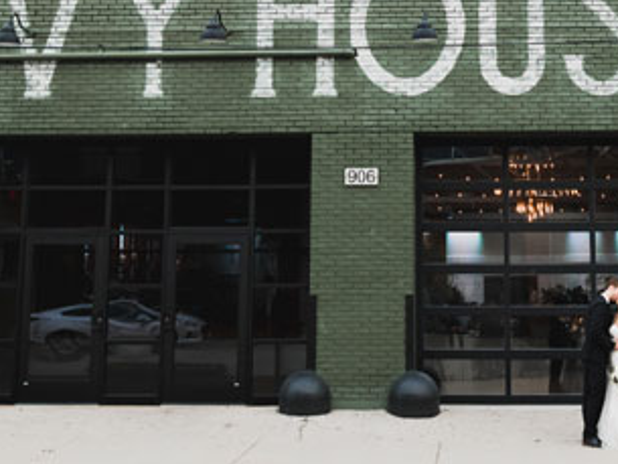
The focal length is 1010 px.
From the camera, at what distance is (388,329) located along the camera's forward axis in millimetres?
12853

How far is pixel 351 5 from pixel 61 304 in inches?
220

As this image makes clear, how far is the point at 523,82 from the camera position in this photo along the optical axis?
12.8m

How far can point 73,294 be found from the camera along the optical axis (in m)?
13.9

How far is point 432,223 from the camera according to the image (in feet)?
44.2

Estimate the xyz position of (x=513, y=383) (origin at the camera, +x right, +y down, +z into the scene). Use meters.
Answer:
(2.67, 1.96, 13.25)

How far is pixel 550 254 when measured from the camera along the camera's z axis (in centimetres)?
1327

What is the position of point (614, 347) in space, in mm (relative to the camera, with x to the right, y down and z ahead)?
(3271, 1230, 10784)

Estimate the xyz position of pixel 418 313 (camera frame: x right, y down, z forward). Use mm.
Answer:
(1445, 1054, 13369)

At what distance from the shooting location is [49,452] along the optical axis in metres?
10.9

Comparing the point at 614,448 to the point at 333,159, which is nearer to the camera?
the point at 614,448

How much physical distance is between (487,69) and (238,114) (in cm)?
330

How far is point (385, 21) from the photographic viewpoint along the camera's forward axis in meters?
13.0

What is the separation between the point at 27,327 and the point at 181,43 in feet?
14.1

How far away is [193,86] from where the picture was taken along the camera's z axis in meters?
13.2

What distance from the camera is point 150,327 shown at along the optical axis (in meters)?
13.7

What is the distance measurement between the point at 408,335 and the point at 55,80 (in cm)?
571

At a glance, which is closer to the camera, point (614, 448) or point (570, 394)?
point (614, 448)

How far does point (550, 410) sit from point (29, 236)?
7.21 metres

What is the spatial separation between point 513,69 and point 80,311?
6.58m
